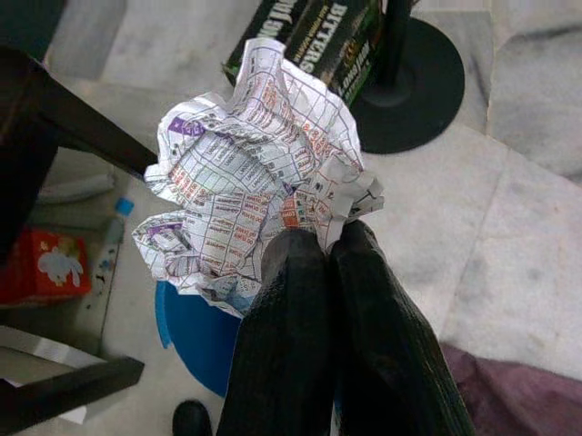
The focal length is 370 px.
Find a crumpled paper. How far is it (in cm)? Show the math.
Pixel: (255, 173)
Endpoints: (144, 258), (342, 102)
Size in the image = sqrt((342 - 144)**2 + (258 - 102)**2) = 252 px
Real size ~ 8.0 cm
Distance = focal length * real size / size in the image = 370 * 8.0 / 252 = 11.7 cm
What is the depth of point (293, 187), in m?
0.116
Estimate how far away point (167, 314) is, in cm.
43.2
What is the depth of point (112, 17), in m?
0.844
